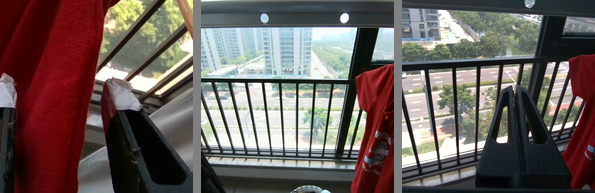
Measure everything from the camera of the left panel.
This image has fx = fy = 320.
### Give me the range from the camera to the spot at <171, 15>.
about 37.5in

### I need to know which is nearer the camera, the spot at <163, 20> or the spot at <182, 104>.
the spot at <182, 104>

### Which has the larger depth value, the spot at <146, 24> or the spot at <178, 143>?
the spot at <146, 24>

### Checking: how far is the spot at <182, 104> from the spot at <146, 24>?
about 18.2in

